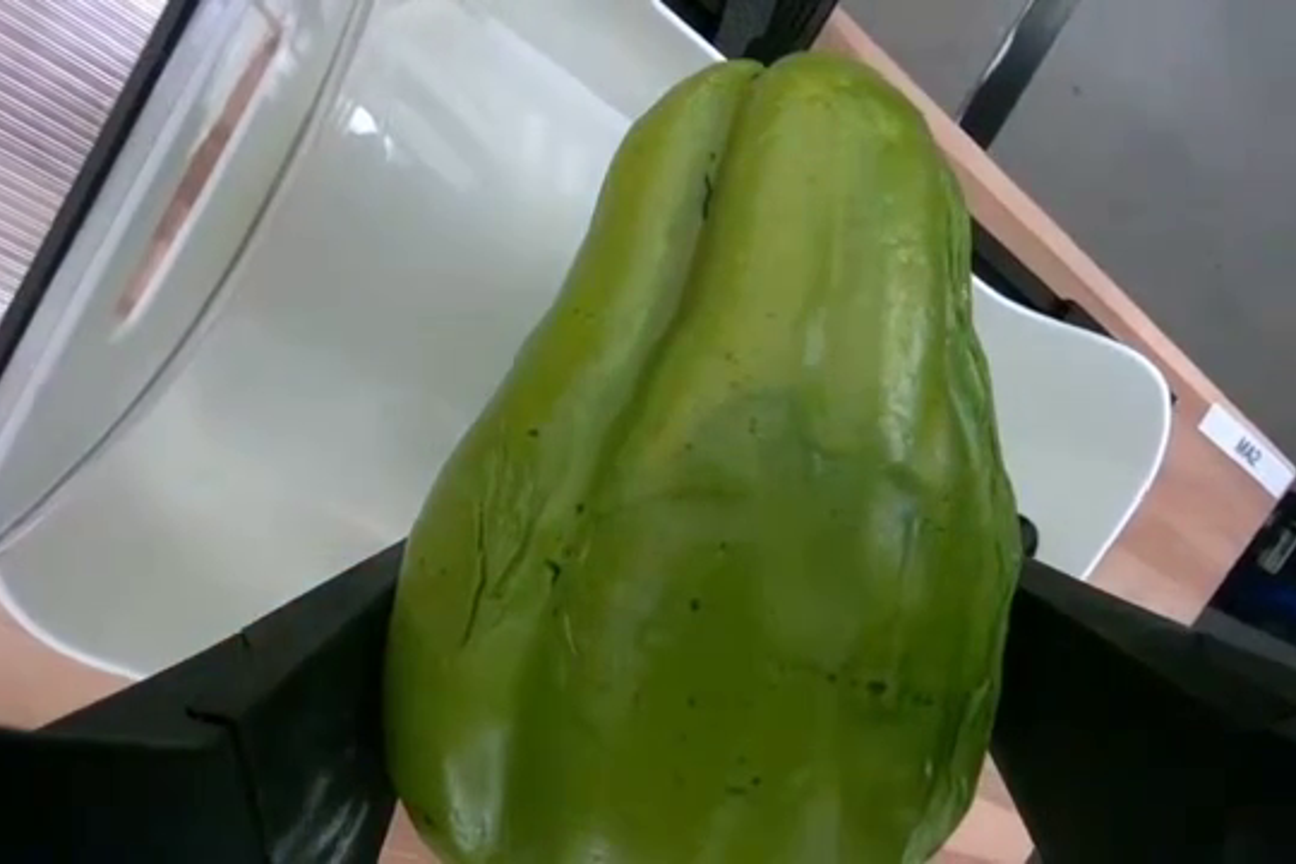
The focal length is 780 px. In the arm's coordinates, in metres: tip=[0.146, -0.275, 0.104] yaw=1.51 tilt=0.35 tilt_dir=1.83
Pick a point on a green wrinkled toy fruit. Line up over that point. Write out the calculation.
Green wrinkled toy fruit: at (709, 586)
Where the gripper would land: (693, 569)
Gap right in the picture ≈ -0.014 m (as if seen from straight overhead; perspective puts the point's pixel right of the landing spot)
Gap up in the picture ≈ 0.015 m (as if seen from straight overhead; perspective puts the point's pixel below the landing spot)
Picture right, in the arm's axes = (cos(yaw), sin(yaw)) = (cos(1.51), sin(1.51)) = (0.061, 0.998)
Picture up, in the arm's axes = (-sin(yaw), cos(yaw)) = (-0.998, 0.061)
Move = gap right × picture right + gap up × picture up = -0.014 × (0.061, 0.998) + 0.015 × (-0.998, 0.061) = (-0.016, -0.013) m
New position = tip + move = (0.146, -0.275) + (-0.016, -0.013) = (0.130, -0.288) m
Distance to move = √((-0.016)² + (-0.013)²) = 0.021 m
Lined up already (within 0.02 m)? 0.021 ≥ 0.02, so no
